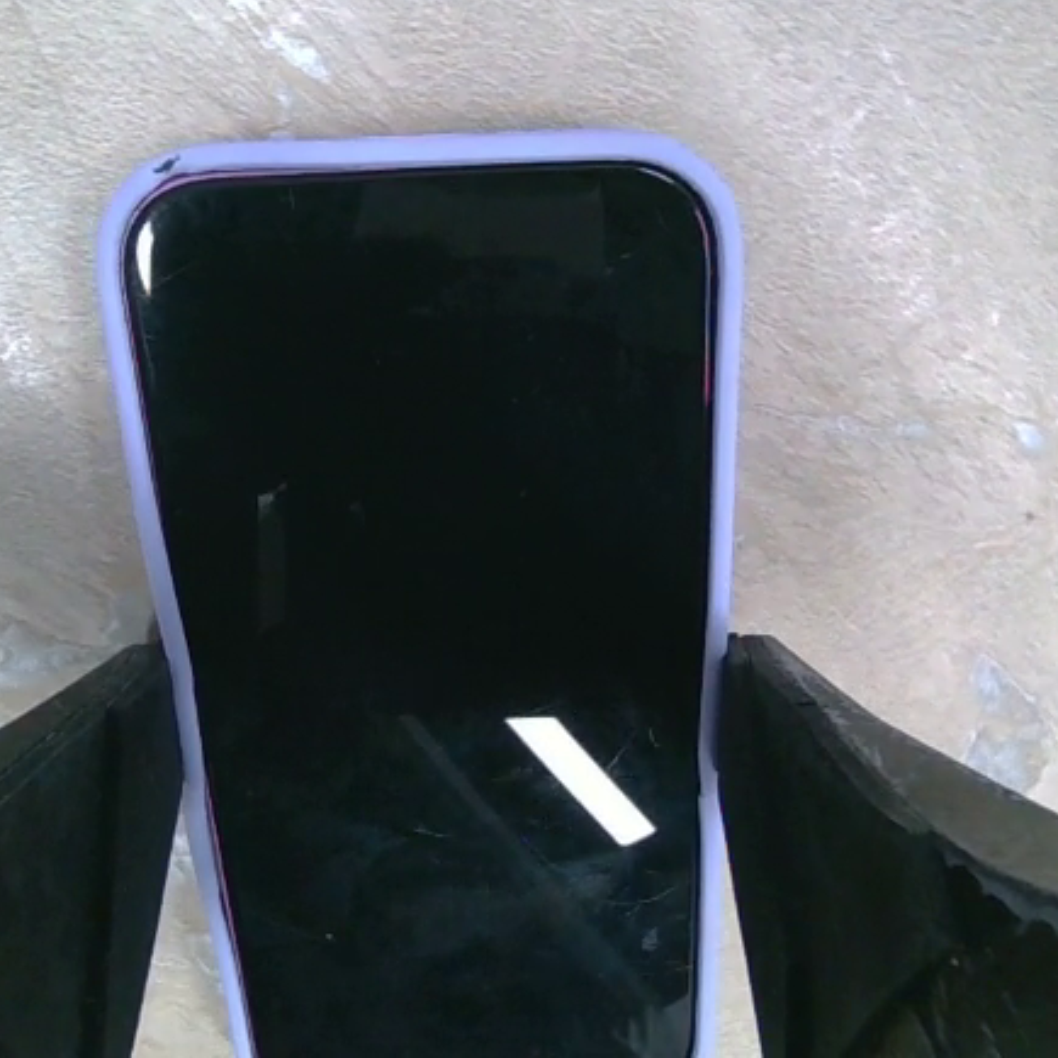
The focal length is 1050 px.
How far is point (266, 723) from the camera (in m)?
0.14
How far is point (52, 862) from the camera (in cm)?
9.6
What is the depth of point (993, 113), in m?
0.14
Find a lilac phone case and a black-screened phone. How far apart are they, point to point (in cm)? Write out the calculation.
Lilac phone case: pixel (419, 149), depth ≈ 12.6 cm
Black-screened phone: pixel (431, 621), depth ≈ 14.0 cm
Difference in the image plane ≈ 5.9 cm
Depth difference = 14.0 - 12.6 = 1.4 cm
Straight-line distance = sqrt(difference in the image plane^2 + depth difference^2) = sqrt(5.9^2 + 1.4^2) = 6.1 cm
